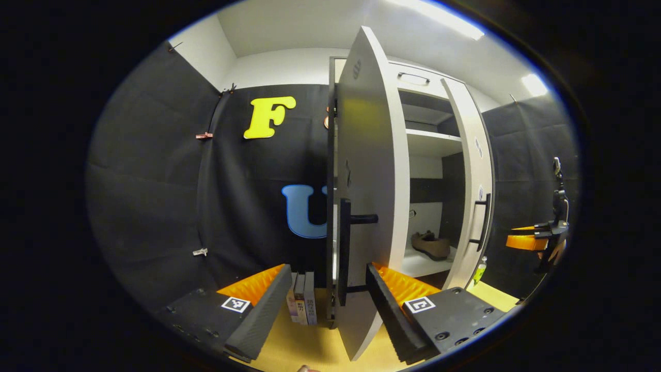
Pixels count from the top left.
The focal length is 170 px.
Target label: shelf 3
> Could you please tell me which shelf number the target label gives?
Shelf 3
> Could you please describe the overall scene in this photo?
A wide, round fisheye view shows a pale cabinet with its doors open, with a brown shoe on a shelf inside. Dark fabric covers the walls around it, with a large yellow letter and a blue one on the left. Two gripper fingers with orange parts and black-and-white markers reach in from the bottom.
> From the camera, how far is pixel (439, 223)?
It's about 65.0 centimeters away.
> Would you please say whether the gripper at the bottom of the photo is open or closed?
It is open.
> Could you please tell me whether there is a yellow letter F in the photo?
Yes, there is.
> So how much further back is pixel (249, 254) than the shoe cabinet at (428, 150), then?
Looks like 23.2 centimeters.
